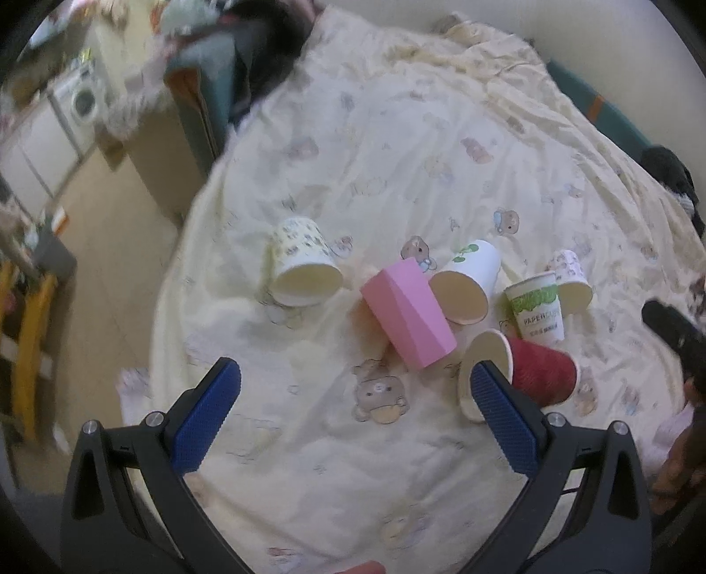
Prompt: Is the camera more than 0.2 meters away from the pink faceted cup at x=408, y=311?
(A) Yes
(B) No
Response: (A) Yes

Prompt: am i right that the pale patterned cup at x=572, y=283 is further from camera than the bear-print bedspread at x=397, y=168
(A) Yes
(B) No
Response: (B) No

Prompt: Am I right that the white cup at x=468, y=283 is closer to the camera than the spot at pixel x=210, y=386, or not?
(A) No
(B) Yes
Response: (A) No

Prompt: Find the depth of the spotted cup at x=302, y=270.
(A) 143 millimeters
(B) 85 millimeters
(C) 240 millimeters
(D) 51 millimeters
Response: (C) 240 millimeters

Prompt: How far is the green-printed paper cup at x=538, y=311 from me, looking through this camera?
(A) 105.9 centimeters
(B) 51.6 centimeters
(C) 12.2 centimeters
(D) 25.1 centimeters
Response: (D) 25.1 centimeters

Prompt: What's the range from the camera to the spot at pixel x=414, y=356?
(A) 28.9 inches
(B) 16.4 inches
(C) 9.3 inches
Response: (C) 9.3 inches

